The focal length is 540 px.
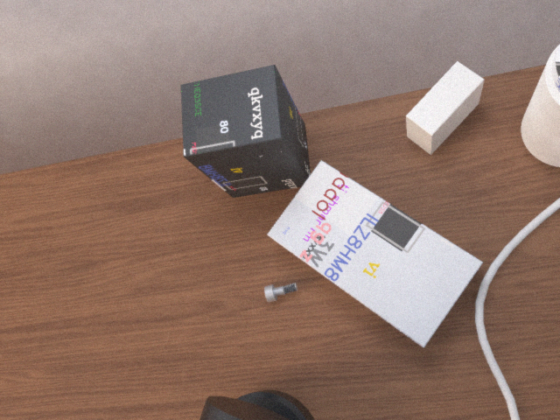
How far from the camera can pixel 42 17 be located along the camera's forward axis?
2.497ft

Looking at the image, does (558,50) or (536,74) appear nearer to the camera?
(558,50)

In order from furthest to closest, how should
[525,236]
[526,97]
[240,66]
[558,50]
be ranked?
[240,66] → [526,97] → [525,236] → [558,50]

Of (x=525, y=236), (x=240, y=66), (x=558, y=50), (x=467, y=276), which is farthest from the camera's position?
(x=240, y=66)

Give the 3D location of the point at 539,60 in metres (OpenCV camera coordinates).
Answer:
(0.487, -0.280, 1.016)

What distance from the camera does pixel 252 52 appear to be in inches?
35.26

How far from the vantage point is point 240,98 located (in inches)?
16.80

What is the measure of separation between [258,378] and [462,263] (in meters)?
0.206

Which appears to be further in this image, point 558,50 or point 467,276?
point 467,276

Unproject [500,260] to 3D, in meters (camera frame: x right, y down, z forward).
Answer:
(0.186, 0.043, 0.458)

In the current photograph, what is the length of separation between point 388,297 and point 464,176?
137 millimetres

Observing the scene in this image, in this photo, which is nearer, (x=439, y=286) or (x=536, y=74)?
(x=439, y=286)

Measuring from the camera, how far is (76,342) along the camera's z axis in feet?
1.781

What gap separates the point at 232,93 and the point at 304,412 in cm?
27.0

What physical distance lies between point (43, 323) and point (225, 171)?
263 millimetres

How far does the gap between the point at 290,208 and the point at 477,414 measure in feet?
0.753

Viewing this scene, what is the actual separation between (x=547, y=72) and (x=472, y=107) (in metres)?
0.107

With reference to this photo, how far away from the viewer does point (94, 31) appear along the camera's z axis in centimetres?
80.4

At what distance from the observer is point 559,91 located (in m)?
0.375

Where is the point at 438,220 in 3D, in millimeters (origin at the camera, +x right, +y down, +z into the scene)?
(142, 10, 485)

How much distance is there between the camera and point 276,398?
1.472 ft

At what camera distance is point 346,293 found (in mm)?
489

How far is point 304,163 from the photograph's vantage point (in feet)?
1.624
